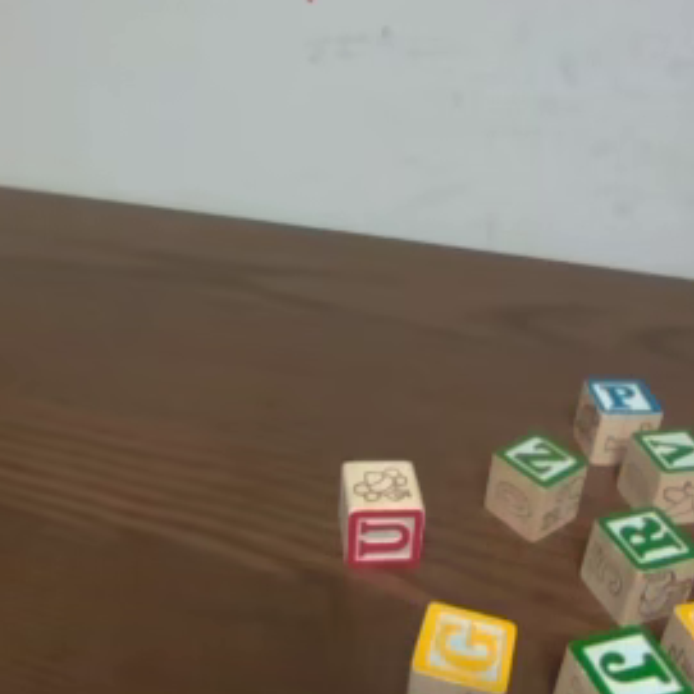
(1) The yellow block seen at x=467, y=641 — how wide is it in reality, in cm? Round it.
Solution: 3 cm.
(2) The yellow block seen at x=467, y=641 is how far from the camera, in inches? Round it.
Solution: 10 in.
